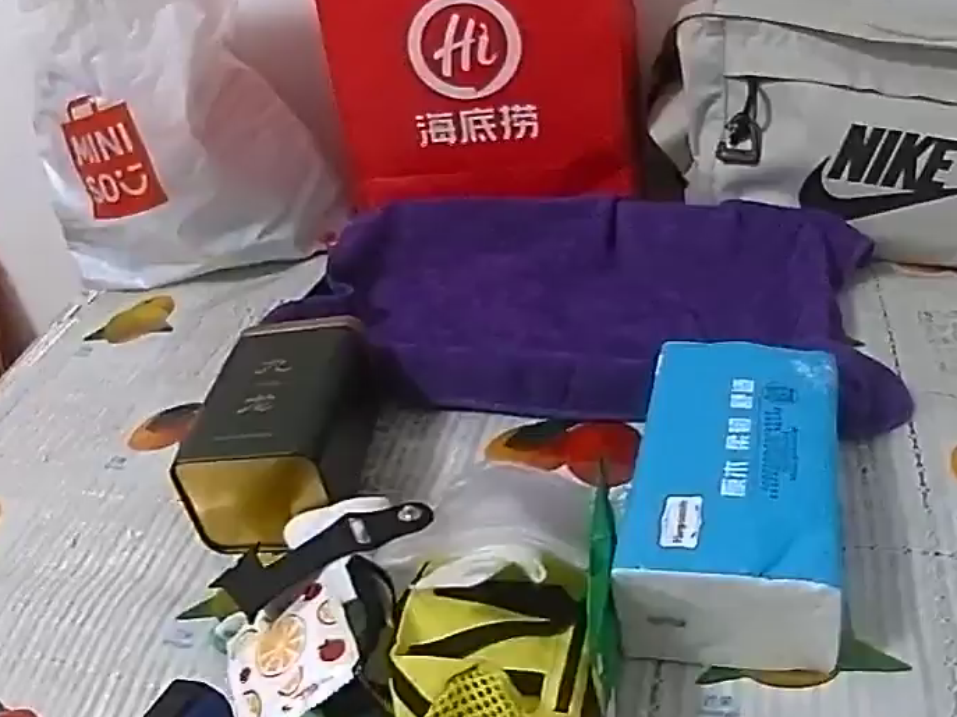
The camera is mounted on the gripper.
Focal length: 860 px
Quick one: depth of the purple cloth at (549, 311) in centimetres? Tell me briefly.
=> The range from the camera to the purple cloth at (549, 311) is 55.8 centimetres.
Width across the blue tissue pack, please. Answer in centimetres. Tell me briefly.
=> A grasp on the blue tissue pack requires a jaw opening of about 8.4 centimetres.
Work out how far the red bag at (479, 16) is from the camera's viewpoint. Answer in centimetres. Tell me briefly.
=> Seen from the camera, the red bag at (479, 16) lies at a depth of 56.1 centimetres.
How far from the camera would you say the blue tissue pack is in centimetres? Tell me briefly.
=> From the viewpoint of this photo, the blue tissue pack is 31.7 centimetres away.
